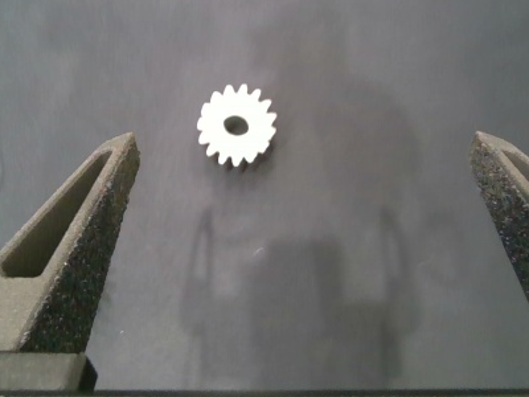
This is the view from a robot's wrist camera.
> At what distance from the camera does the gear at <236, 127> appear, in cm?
25
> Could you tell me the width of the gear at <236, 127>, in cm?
4
